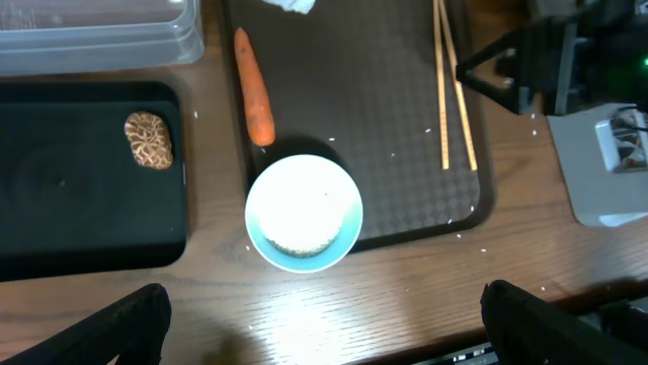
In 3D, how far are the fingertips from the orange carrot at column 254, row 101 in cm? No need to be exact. 30 centimeters
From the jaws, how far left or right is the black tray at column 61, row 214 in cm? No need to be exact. 28 centimeters left
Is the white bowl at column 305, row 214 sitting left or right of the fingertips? Left
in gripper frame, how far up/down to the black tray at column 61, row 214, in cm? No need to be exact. 11 centimeters down
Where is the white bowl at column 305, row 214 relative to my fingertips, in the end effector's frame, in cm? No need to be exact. 2 centimeters left, then 12 centimeters down, then 25 centimeters forward
